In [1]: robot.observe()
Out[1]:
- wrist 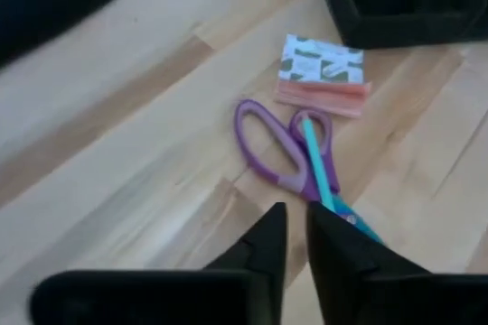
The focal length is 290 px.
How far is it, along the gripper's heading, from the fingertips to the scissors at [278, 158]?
~4.6 inches

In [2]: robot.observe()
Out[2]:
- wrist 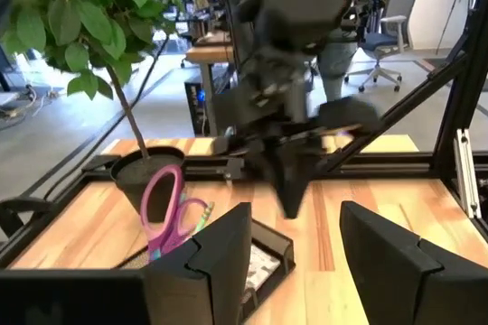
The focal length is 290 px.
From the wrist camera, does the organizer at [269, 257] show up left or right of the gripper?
left

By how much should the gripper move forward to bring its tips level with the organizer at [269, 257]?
~9.8 inches

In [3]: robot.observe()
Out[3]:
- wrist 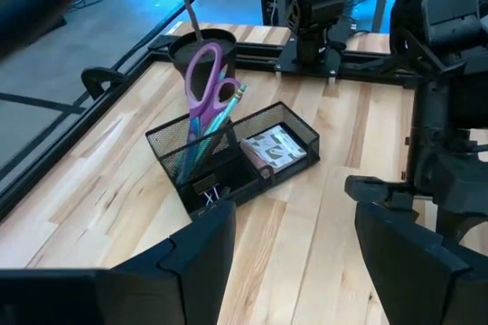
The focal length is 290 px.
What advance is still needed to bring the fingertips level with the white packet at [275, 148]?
~13.2 inches

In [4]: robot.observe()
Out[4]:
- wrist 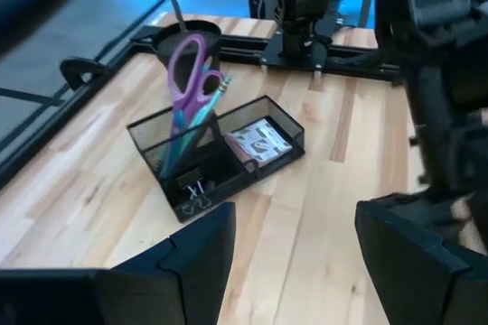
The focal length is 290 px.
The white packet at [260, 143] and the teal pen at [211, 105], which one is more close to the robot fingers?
the teal pen

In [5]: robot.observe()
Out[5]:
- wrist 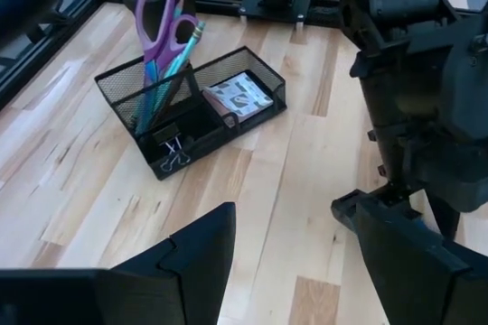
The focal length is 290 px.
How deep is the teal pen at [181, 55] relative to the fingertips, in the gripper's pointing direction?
~10.3 inches

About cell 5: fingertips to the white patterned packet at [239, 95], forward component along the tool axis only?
~13.5 inches

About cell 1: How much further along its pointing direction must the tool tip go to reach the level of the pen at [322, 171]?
~4.1 inches

